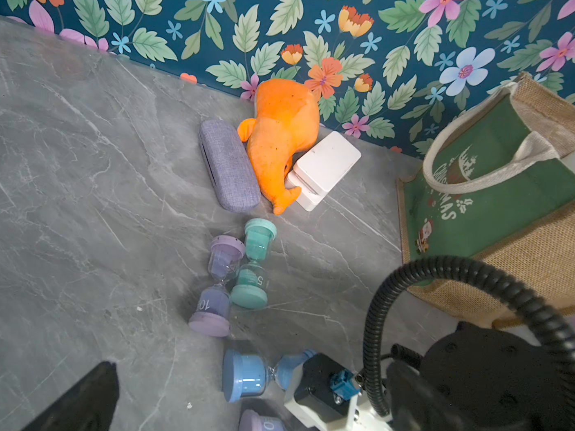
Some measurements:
| fingers to the orange plush located at (281, 133) forward along the gripper's axis | 0.37 meters |
| side shift to align with the orange plush located at (281, 133) | 0.04 meters right |
| left/right shift for the white box located at (330, 159) | 0.12 meters right |
| the canvas bag located at (532, 193) horizontal offset from tool tip | 0.31 meters right |
| the grey fabric case located at (232, 175) separation from fingertips | 0.31 meters |
| the white box located at (330, 159) distance from lens | 0.45 meters |
